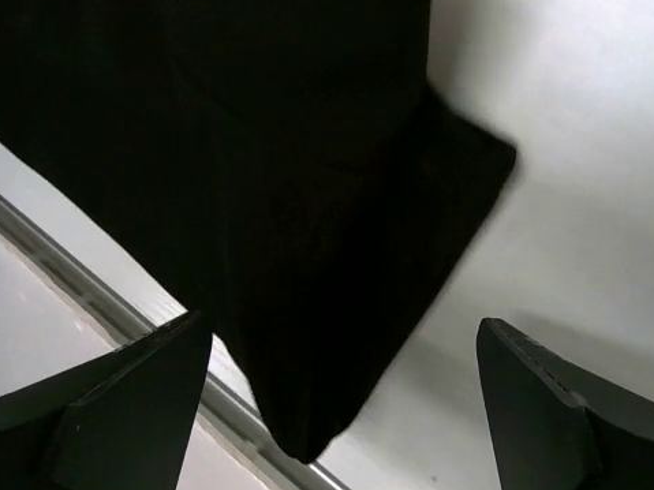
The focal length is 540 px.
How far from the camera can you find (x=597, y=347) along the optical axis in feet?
0.503

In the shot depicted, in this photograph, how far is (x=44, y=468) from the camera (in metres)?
0.074

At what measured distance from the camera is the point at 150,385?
11.0 centimetres

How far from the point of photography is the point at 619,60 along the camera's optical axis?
130 mm

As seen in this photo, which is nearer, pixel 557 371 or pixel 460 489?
pixel 557 371

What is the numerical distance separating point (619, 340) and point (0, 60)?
33.3 centimetres

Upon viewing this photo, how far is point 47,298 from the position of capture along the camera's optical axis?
370 mm

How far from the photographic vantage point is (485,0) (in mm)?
146

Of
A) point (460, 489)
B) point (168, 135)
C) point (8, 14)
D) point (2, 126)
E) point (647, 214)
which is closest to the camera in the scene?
point (647, 214)

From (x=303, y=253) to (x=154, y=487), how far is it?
78mm

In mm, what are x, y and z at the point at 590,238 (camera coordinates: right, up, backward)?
(74, 2, -146)

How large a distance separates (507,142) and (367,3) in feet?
0.181

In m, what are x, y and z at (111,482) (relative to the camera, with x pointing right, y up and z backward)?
(-0.037, -0.041, -0.093)

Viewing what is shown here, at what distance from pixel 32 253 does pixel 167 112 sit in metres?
0.204

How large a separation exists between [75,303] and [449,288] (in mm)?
266

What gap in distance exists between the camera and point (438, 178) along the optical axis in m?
0.163

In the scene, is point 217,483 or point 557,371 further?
point 217,483

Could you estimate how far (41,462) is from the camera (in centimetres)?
7.4

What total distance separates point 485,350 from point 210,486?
0.239 metres

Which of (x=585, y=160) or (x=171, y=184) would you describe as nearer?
(x=585, y=160)

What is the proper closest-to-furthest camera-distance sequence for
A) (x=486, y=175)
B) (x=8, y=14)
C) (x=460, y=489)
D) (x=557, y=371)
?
(x=557, y=371)
(x=486, y=175)
(x=460, y=489)
(x=8, y=14)

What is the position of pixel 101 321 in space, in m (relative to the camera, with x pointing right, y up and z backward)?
(-0.140, -0.048, -0.341)

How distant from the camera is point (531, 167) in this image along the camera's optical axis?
15.1 cm
